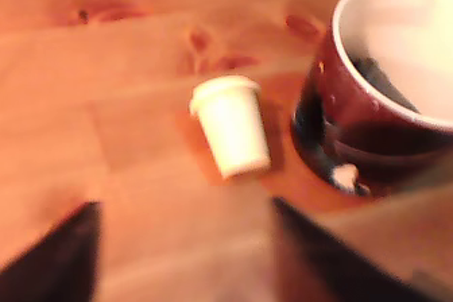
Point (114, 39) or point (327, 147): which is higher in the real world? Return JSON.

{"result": "point (327, 147)"}

